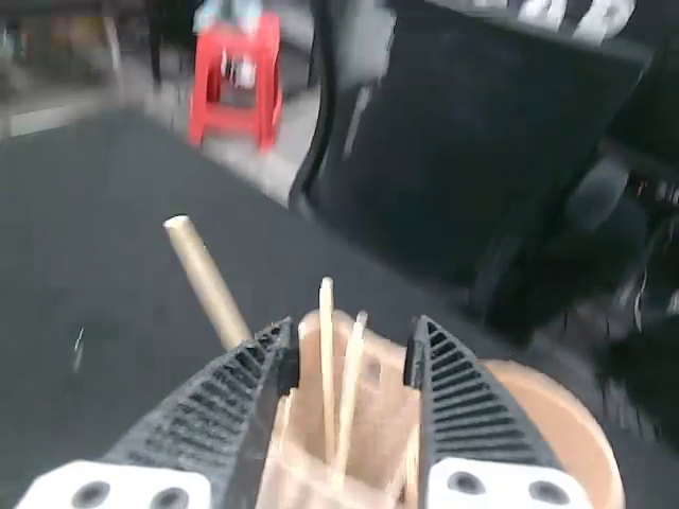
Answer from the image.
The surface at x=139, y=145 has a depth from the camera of 57 centimeters.
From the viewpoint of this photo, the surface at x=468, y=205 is 69 centimeters away.
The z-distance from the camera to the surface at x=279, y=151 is 190 centimeters.
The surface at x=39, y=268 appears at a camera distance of 43 centimeters.
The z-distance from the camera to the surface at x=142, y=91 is 196 centimeters.
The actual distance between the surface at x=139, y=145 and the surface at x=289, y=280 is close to 26 centimeters.
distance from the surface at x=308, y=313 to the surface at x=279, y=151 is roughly 154 centimeters
